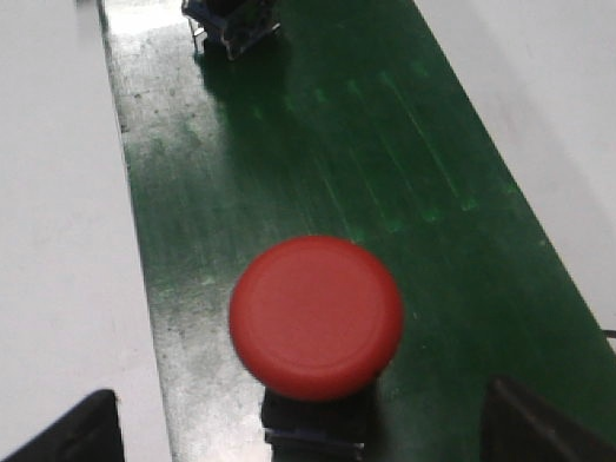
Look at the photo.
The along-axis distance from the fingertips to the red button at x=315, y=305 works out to 0.9 in.
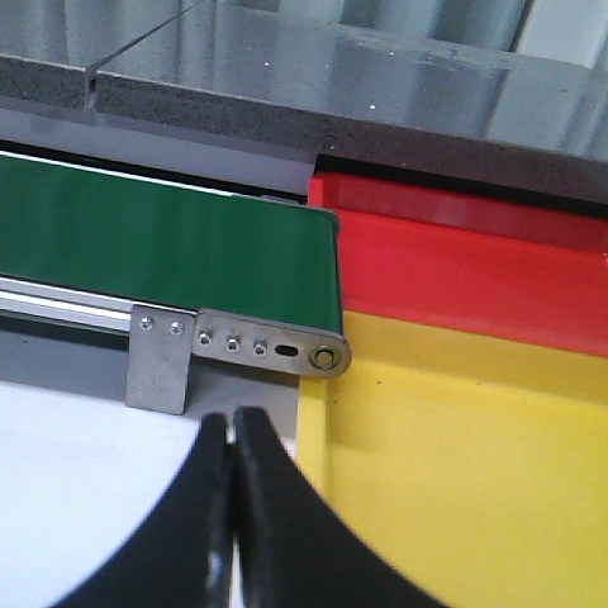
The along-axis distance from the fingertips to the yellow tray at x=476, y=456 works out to 7.9 in.
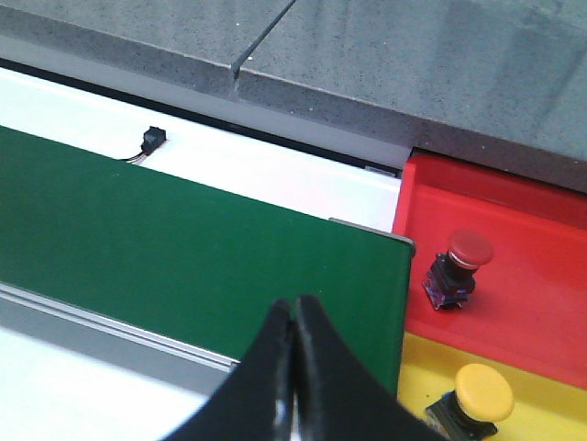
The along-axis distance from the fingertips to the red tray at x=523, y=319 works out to 10.7 in.
